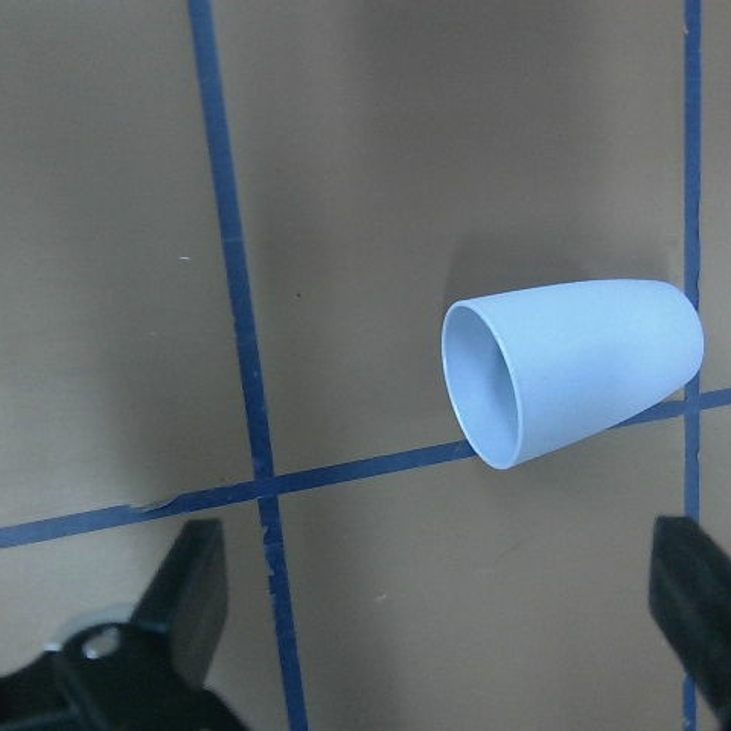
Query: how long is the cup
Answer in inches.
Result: Approx. 4.7 inches
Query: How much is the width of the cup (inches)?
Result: Approx. 2.7 inches
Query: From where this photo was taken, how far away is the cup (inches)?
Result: Approx. 11.4 inches
